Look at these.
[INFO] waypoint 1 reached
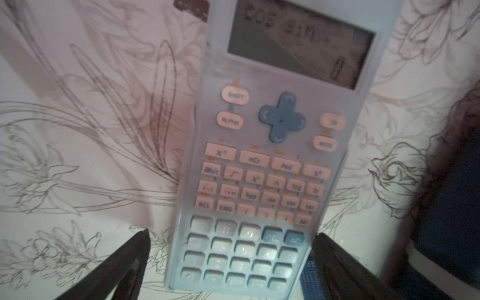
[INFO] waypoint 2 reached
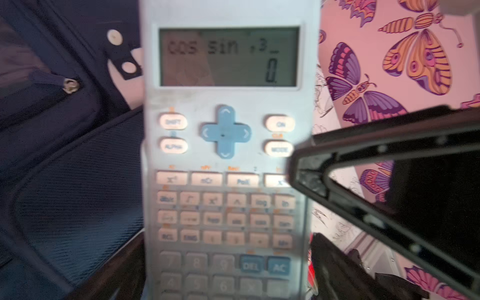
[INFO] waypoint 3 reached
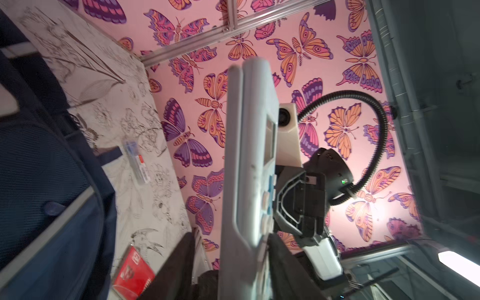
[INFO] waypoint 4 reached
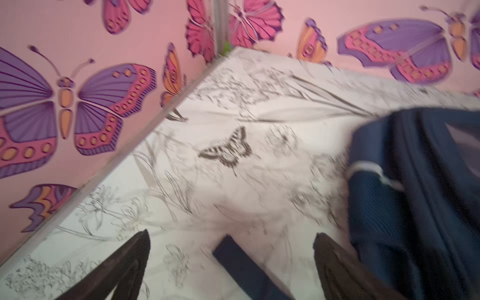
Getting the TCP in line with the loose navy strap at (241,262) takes 1.0 cm right and 9.0 cm down.
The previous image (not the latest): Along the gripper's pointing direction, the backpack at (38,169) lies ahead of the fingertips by 8.6 cm.
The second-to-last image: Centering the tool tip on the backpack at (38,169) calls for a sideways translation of 20.5 cm left.
